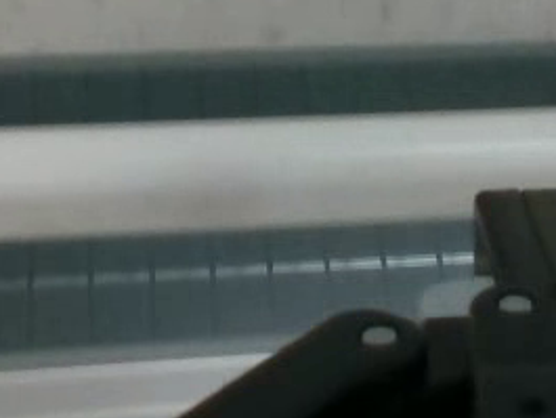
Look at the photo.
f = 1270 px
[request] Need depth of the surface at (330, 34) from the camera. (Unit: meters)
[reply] 0.270 meters.
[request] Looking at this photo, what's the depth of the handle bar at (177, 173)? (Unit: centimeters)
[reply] Depth: 23.0 centimeters.
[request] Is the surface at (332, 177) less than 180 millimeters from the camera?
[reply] no
